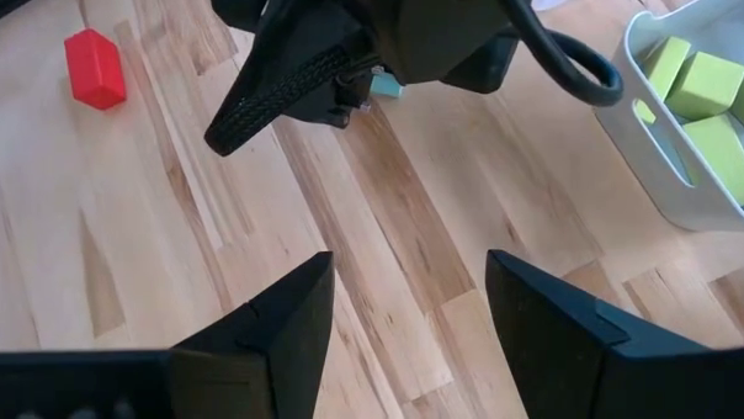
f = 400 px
If image x increased to the left instead, would the x of the yellow-green cube located at (710, 79) minus the x of the red block located at (91, 51) be negative or positive?

negative

Cropping steadily from the right border, which object starts losing pixels first: the yellow-green rectangular block located at (712, 136) or the red block located at (91, 51)?

the yellow-green rectangular block

Measuring the gap starting at the yellow-green rectangular block located at (712, 136) and ending at the gripper, which direction would the ruler point, from the camera's view, right or left?

left

Using screen coordinates where y increases downward, is the dy needed to move a cursor from the red block located at (91, 51) to the yellow-green rectangular block located at (712, 136) positive or negative?

positive

If this picture were rotated 90 degrees clockwise, which of the yellow-green rectangular block located at (712, 136) or the red block located at (91, 51) would be further left?

the yellow-green rectangular block

